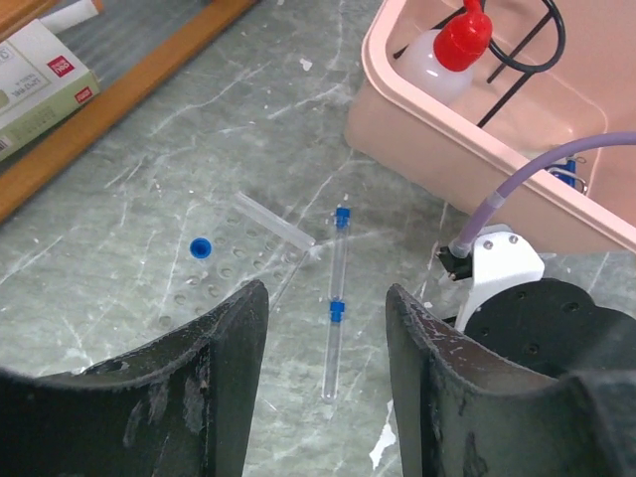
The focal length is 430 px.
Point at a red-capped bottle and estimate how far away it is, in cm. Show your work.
Location: (433, 65)
Edges: (432, 30), (472, 78)
Apparent span = sqrt((472 - 432)^2 + (78 - 30)^2) = 62 px
Real span: about 4.9 cm
Distance = focal length * real span / apparent span = 430 * 4.9 / 62 = 34.0 cm
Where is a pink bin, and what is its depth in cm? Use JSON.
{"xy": [635, 79], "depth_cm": 42.0}
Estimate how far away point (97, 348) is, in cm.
32.3
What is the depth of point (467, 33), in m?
0.29
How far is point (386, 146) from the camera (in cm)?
36.8
